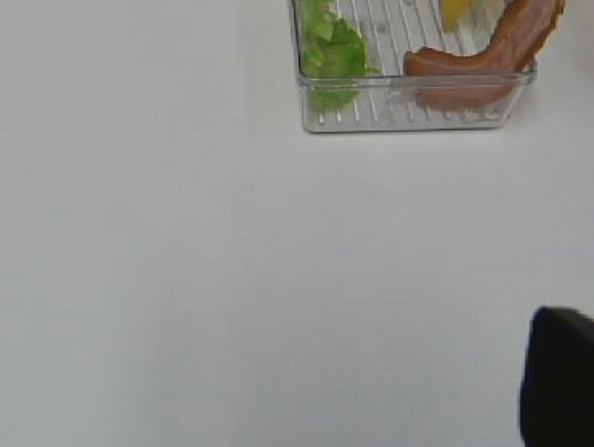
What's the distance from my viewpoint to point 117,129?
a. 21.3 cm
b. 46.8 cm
b
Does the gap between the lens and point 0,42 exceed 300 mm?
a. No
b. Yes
b
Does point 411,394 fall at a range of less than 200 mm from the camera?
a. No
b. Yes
a
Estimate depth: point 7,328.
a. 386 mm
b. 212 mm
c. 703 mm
a
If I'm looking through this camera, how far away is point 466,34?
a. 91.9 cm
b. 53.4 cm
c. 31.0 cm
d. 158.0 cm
b
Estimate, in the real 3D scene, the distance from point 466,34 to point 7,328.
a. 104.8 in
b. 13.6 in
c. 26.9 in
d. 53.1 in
b
